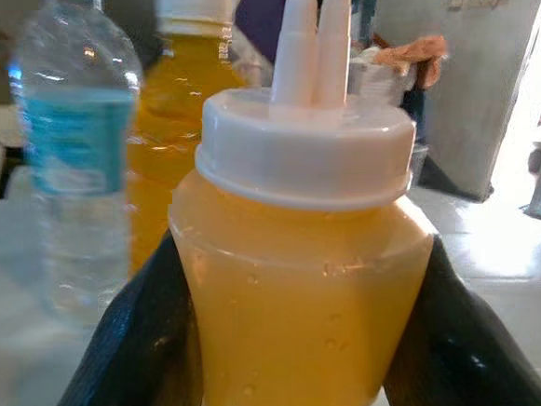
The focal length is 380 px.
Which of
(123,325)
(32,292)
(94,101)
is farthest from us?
(32,292)

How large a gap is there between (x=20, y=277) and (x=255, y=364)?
0.279 m

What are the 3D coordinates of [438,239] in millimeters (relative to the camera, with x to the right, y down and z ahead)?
(30, 7, 68)

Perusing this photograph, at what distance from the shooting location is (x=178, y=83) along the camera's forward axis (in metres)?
0.156

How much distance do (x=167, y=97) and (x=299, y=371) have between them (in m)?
0.127

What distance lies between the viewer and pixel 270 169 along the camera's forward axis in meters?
0.057

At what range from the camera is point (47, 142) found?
18.7 cm

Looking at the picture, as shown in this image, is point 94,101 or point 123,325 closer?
point 123,325

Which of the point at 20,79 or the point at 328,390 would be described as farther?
the point at 20,79

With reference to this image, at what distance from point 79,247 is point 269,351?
0.189 m

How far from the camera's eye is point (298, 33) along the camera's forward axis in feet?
0.198

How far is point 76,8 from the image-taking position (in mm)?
179

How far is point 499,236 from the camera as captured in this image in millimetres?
467

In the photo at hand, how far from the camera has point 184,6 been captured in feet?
0.481

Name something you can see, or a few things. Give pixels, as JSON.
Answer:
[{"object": "yellow squeeze bottle", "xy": [303, 289]}]

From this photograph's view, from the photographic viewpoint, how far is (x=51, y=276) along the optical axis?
231mm

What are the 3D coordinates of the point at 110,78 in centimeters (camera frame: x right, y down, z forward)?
(-8.1, -6.2, 18.6)
